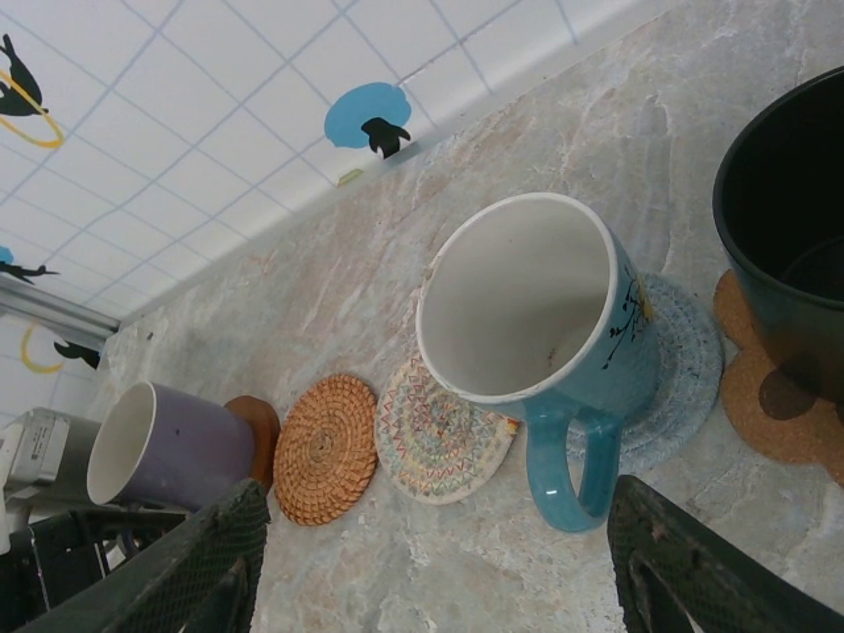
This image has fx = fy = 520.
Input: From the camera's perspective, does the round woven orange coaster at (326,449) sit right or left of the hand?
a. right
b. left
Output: b
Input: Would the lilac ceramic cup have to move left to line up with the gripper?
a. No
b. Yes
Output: a
